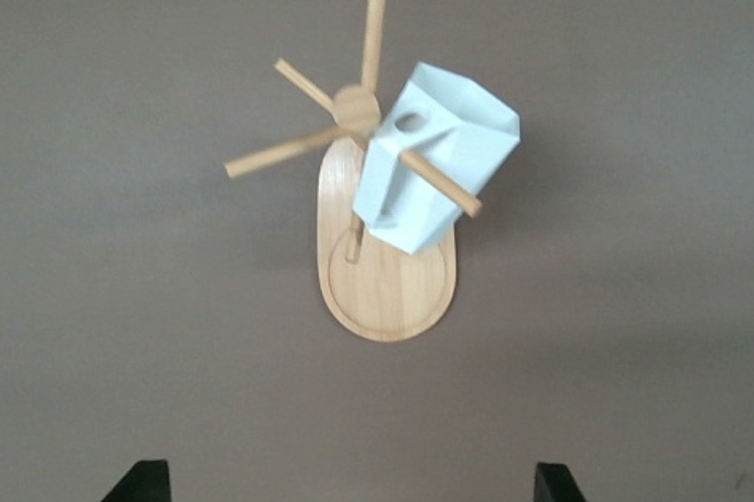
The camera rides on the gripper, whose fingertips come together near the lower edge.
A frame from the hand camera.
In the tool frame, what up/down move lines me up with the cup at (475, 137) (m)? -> up by 0.121
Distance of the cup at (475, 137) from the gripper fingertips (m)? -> 0.255
